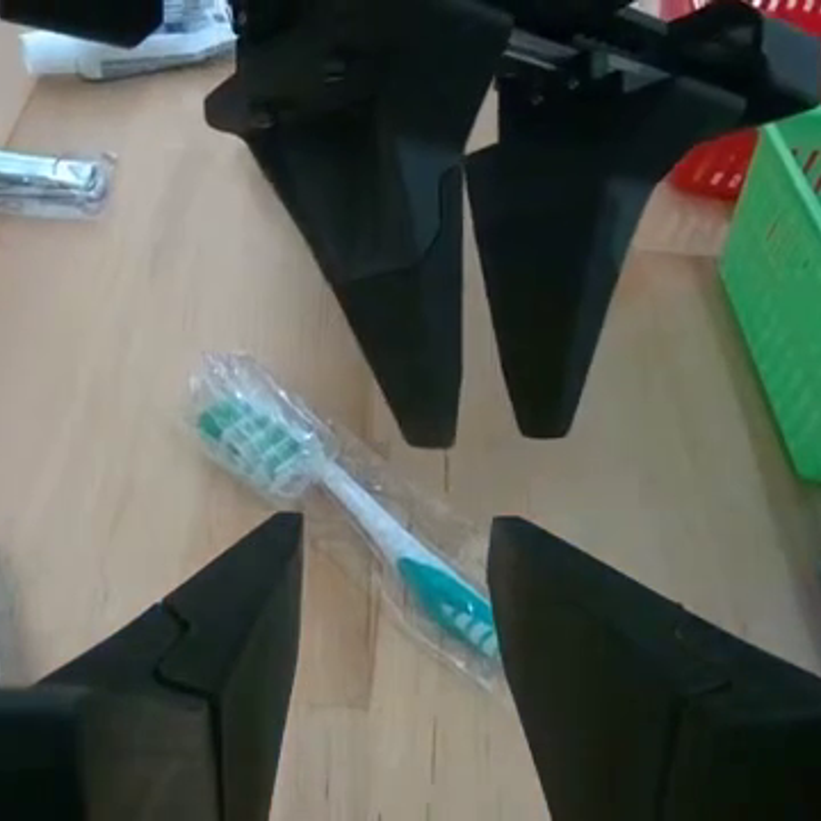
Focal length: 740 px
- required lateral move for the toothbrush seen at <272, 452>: left
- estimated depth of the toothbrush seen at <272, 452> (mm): 191
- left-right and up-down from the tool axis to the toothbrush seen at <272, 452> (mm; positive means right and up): (-28, -20)
